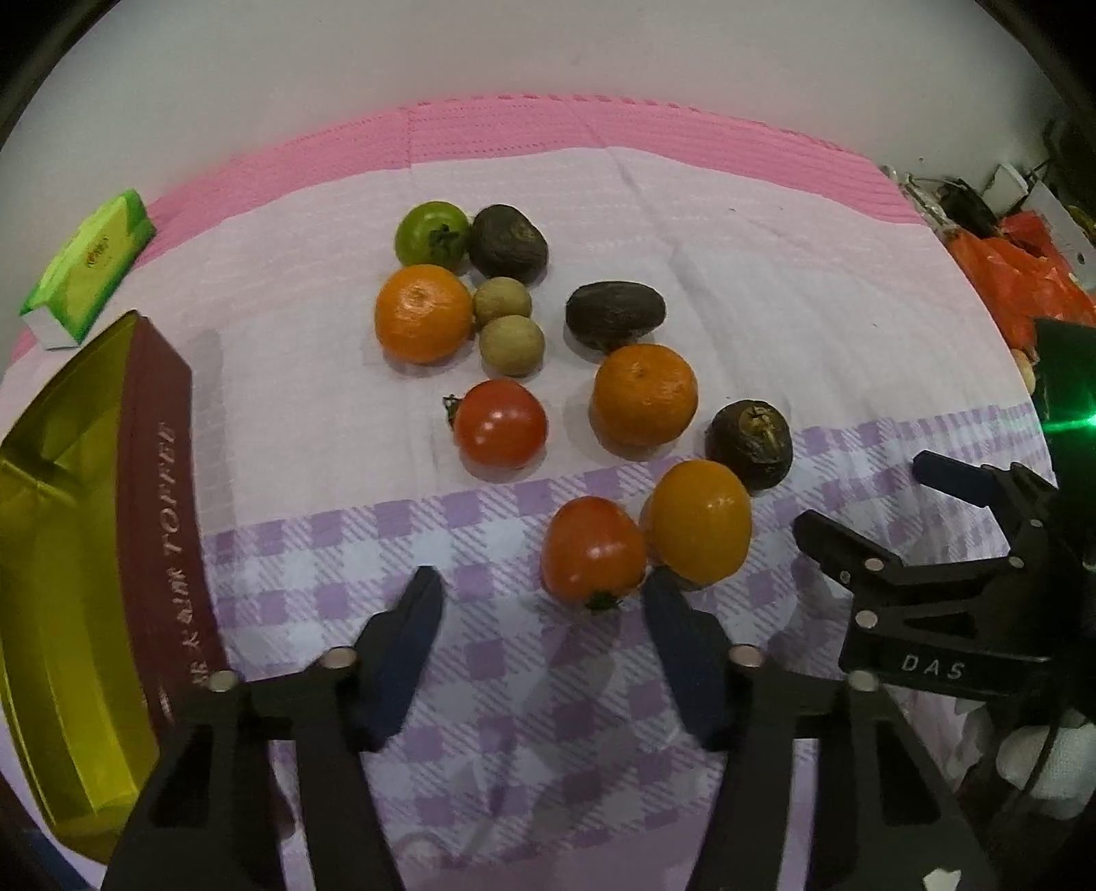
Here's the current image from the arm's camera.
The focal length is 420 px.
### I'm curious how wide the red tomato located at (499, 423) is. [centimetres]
That'd be about 3.2 cm.

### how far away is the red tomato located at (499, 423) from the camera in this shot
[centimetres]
I'd estimate 13.4 cm.

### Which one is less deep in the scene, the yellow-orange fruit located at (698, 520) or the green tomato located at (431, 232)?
The yellow-orange fruit is nearer.

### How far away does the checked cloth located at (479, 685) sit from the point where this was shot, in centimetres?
The checked cloth located at (479, 685) sits about 12.4 cm away.

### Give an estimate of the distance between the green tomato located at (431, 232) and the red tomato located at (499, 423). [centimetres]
It comes to 10.1 cm.

